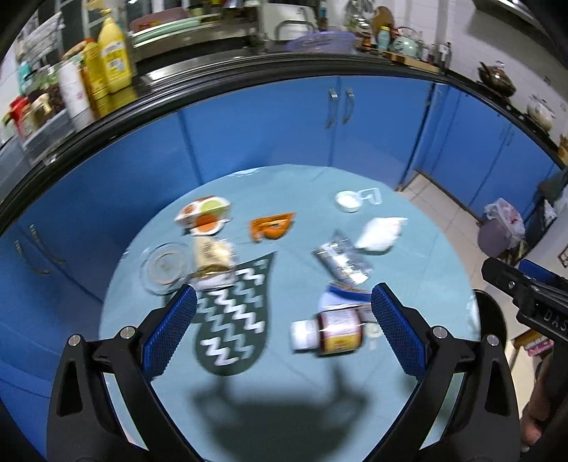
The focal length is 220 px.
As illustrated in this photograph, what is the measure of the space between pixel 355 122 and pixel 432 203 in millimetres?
998

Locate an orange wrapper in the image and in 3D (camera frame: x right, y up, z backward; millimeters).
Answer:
[272, 229], at (-15, 0, -300)

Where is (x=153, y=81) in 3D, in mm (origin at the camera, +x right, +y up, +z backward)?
(-235, 266, -278)

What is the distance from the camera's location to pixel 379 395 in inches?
6.57

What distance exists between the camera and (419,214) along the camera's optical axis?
332 millimetres

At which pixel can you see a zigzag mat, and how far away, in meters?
[234,316], 0.234 meters

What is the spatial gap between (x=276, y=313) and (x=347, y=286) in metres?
0.088

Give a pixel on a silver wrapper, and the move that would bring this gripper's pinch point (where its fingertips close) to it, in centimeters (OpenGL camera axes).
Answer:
[343,263], offset (7.7, -0.9, -14.1)

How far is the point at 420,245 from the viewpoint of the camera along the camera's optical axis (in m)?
0.288

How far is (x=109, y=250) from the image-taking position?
1.102 ft

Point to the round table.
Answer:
(408, 245)

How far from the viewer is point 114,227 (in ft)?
1.051

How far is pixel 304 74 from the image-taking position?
1.191 ft

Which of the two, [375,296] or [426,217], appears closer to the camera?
[375,296]

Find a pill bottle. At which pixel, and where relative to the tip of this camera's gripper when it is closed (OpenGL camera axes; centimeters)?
(330, 332), offset (4.3, -5.9, -5.1)

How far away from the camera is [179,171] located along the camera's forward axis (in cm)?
35.1

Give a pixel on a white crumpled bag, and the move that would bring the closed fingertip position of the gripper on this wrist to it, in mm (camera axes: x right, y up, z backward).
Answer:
(380, 233), offset (131, 29, -146)

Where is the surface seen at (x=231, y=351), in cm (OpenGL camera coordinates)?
(-5.6, -13.2, -20.8)

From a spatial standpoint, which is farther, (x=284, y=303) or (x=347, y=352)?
(x=284, y=303)

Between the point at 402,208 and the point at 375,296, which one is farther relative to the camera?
the point at 402,208

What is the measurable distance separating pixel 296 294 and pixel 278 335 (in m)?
0.054

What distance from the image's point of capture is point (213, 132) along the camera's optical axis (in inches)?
13.60

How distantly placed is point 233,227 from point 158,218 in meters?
0.147
